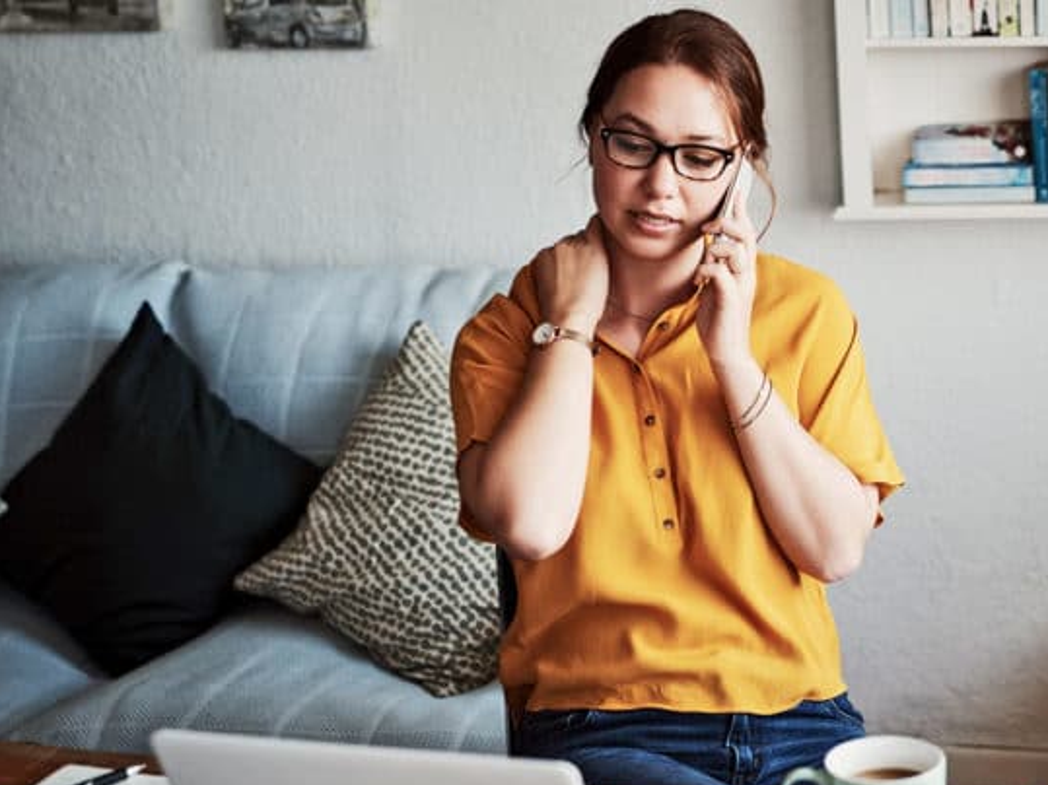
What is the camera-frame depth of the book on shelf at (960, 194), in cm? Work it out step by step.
Opposite edges: (902, 196), (1034, 195)
Physical size across the view ≈ 19.9 cm
Size in the image = √((1034 − 902)² + (196 − 195)²) = 132 px
Focal length ≈ 1830 px
Depth = focal length × physical size / size in the image = 1830 × 19.9 / 132 = 275.9 cm
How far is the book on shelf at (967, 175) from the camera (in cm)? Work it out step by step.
Opposite edges: (901, 175), (1033, 175)
Physical size across the view ≈ 19.6 cm
Size in the image = 1033 − 901 = 132 px
Depth = focal length × physical size / size in the image = 1830 × 19.6 / 132 = 271.7 cm
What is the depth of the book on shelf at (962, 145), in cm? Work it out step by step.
Opposite edges: (909, 147), (1031, 141)
Physical size across the view ≈ 18.2 cm
Size in the image = √((1031 − 909)² + (147 − 141)²) = 122 px
Depth = focal length × physical size / size in the image = 1830 × 18.2 / 122 = 273.0 cm
